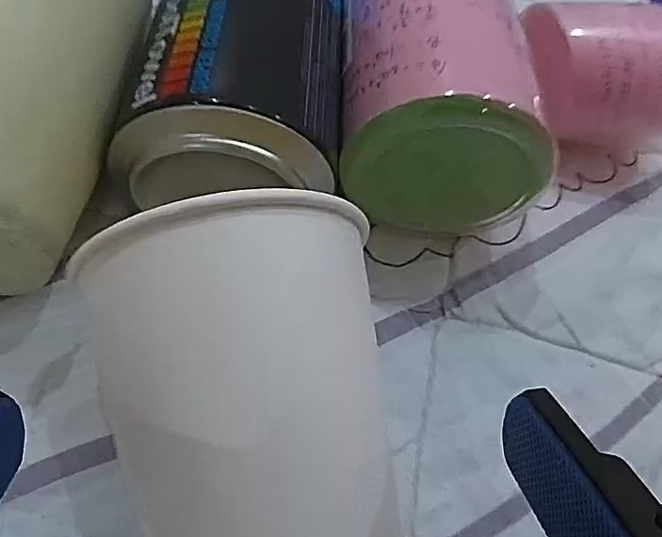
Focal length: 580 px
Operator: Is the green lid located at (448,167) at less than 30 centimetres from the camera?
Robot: yes
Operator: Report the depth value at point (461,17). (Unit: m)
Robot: The depth is 0.158 metres.
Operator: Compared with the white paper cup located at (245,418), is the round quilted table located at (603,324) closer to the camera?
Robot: no
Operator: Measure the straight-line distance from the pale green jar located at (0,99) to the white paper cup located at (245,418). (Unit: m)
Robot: Close to 0.097 metres.
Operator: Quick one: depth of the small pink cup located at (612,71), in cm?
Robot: Roughly 18.9 centimetres from the viewpoint.
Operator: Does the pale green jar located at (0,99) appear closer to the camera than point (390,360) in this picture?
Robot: yes
